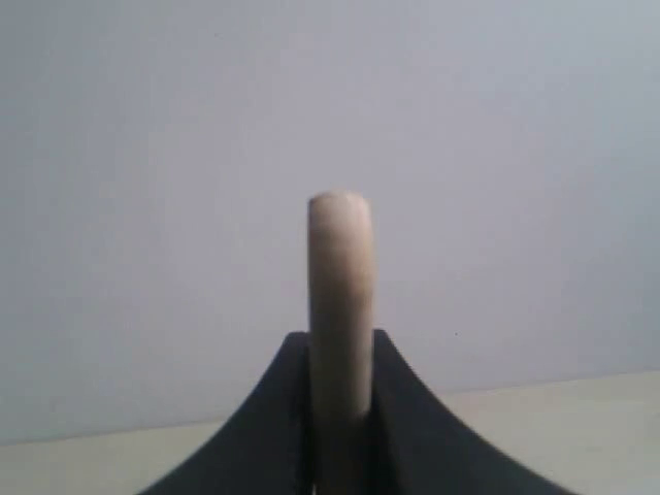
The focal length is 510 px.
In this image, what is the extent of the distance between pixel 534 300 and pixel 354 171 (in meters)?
0.270

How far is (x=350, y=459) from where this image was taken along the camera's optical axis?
0.087 metres

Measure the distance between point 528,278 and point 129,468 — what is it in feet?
1.572

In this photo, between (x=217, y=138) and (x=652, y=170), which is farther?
(x=652, y=170)

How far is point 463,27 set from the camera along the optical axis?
1.601 feet

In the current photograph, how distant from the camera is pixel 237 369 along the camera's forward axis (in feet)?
1.897

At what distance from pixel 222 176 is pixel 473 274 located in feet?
0.982

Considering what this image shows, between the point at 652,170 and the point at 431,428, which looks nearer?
the point at 431,428

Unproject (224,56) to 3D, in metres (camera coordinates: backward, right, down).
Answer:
(-0.469, -0.095, -0.159)

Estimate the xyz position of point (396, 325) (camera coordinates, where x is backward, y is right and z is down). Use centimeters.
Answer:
(-58.7, 7.9, 11.1)

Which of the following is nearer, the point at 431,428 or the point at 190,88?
the point at 431,428

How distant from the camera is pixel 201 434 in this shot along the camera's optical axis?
1.890ft

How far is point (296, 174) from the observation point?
51.5 cm

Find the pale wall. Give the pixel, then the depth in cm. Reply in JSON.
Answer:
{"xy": [155, 155], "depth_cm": 49.1}

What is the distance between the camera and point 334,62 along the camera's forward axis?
483 millimetres

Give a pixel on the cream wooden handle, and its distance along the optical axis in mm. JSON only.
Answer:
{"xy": [340, 268], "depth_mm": 81}

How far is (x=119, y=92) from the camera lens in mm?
469

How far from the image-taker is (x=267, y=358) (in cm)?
57.8

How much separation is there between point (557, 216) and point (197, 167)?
39.2 centimetres
